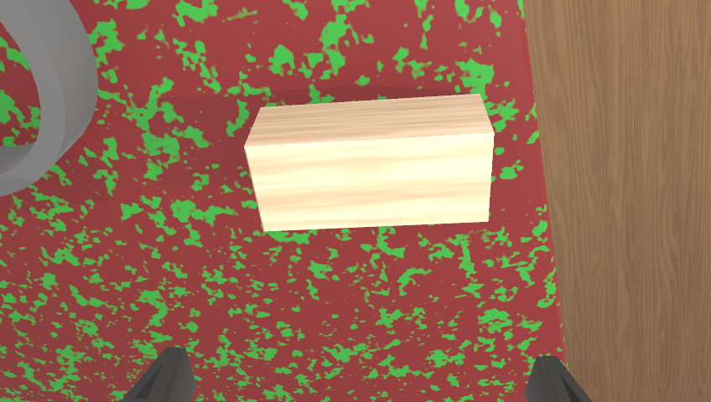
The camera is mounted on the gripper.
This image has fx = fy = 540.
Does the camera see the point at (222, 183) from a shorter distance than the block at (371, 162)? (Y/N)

N

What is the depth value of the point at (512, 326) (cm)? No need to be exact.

25 cm

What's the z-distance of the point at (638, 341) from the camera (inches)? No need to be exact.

53 in

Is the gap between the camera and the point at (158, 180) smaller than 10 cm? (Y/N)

N

